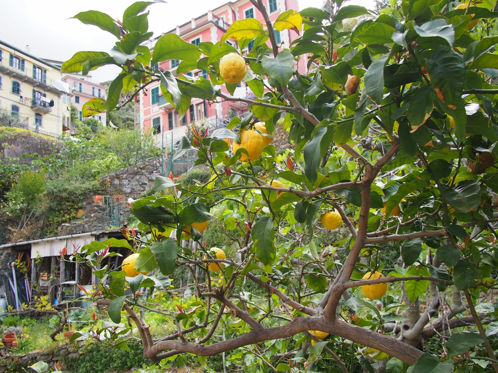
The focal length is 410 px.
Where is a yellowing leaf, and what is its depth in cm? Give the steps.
Location: (244, 29)
Edges: (221, 36), (262, 26)
Apparent span = √((262 − 221)² + (36 − 26)²) = 42 px
True span ≈ 10.0 cm
Distance = focal length × true span / apparent span = 410 × 10.0 / 42 = 97.6 cm
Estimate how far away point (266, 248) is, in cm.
104.0
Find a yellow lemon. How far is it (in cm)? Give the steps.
Location: (249, 145)
Edges: (243, 161), (255, 130)
Apparent span = √((255 − 243)² + (161 − 130)²) = 33 px
True span ≈ 8.9 cm
Distance = focal length × true span / apparent span = 410 × 8.9 / 33 = 110.6 cm
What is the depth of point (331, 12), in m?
1.033
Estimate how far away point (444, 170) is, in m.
1.003
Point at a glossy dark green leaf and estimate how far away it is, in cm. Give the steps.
Location: (447, 75)
Edges: (441, 47), (454, 106)
Apparent span = √((454 − 441)² + (106 − 47)²) = 60 px
True span ≈ 10.0 cm
Distance = focal length × true span / apparent span = 410 × 10.0 / 60 = 68.3 cm
